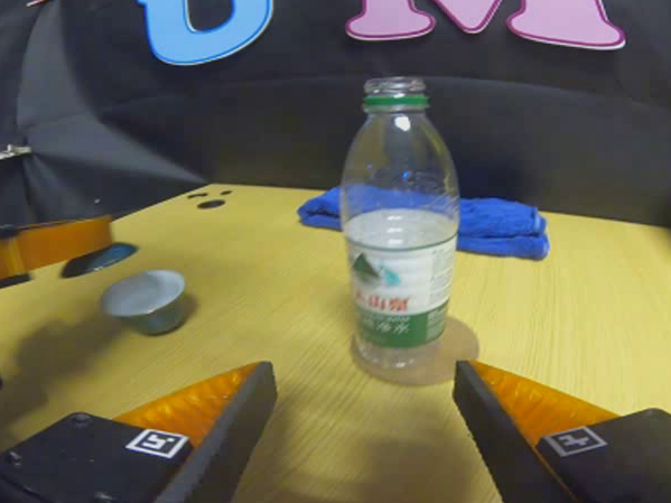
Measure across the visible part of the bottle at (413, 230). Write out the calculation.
Actual span ≈ 6.0 cm
Edge pixels: (343, 230), (457, 230)
Span in the image = 457 - 343 = 114 px
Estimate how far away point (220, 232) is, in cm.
48.5
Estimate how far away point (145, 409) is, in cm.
9.1
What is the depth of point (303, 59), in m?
0.463
